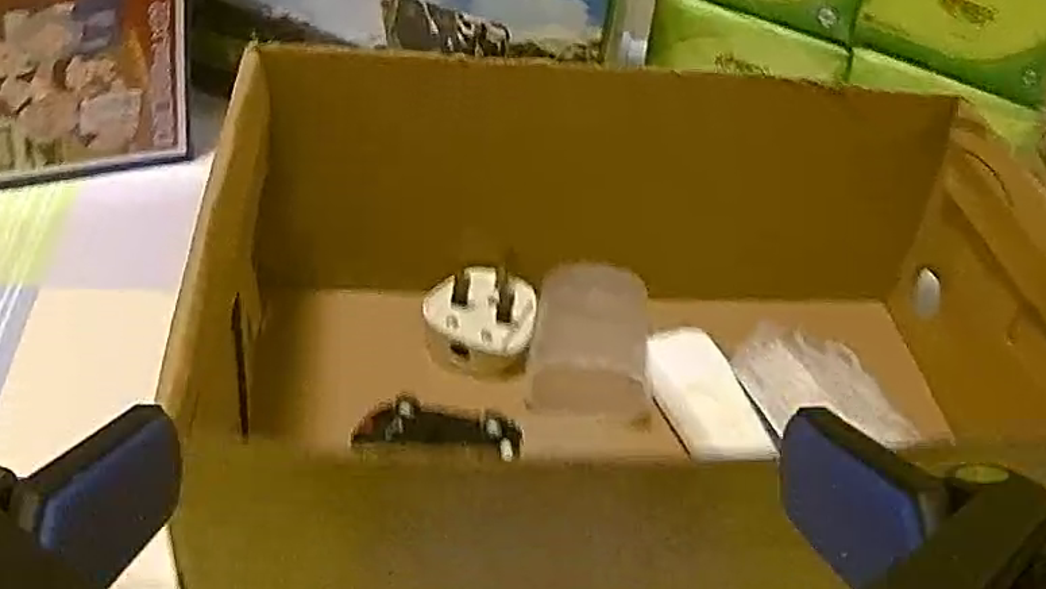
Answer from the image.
[request] To remove the part of the cardboard box near 751,203 from the shot by discarding one half, right or left, which half goes?
A: left
B: right
[reply] B: right
[request] Which side of the photo is the cardboard box near 751,203 on, left or right?
A: right
B: left
[reply] A: right
